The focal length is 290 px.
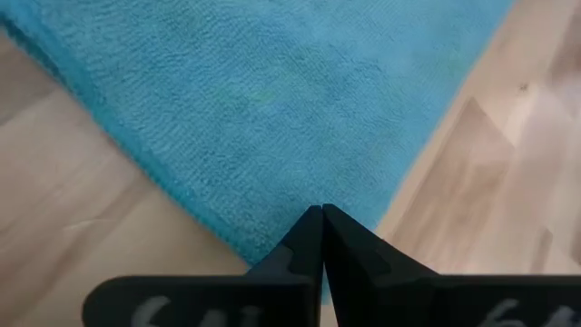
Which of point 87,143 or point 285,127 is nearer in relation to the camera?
point 87,143

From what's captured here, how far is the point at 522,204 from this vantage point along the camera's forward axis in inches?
7.02

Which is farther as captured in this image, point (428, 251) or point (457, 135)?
point (457, 135)

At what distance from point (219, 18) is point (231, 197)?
70mm

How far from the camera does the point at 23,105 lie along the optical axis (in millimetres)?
89

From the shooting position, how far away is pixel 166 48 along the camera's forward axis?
10.5cm

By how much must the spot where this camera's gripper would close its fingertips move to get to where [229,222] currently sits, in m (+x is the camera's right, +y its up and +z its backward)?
(-0.033, -0.001, 0.004)

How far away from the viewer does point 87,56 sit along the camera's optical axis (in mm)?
95

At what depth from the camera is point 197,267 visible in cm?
10.0

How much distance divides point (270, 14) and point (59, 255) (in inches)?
4.53

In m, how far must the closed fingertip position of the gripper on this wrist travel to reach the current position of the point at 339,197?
0.019

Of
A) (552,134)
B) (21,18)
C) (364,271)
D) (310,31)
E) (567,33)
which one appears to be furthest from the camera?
(567,33)

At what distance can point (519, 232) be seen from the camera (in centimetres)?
17.3

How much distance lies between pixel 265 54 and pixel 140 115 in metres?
0.054

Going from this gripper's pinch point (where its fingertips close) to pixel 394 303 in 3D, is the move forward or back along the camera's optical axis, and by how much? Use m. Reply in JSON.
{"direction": "back", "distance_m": 0.062}

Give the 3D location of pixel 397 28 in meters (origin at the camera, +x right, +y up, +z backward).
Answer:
(0.055, 0.074, -0.156)

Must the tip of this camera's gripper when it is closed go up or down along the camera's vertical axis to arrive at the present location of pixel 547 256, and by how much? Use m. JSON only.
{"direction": "down", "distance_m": 0.036}

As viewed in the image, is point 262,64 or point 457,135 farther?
point 457,135

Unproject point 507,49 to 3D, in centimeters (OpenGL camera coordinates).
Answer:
(15.2, 8.3, -20.5)

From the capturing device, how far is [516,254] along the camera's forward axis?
16.7 cm

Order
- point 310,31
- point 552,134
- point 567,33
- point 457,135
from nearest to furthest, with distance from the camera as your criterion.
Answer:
point 310,31 → point 457,135 → point 552,134 → point 567,33

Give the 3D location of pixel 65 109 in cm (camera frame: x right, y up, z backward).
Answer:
(-7.3, 1.8, -9.3)

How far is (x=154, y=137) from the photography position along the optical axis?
3.94 inches

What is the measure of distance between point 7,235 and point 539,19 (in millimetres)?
344

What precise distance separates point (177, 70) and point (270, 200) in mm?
59

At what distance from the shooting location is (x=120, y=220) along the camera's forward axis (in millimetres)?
93
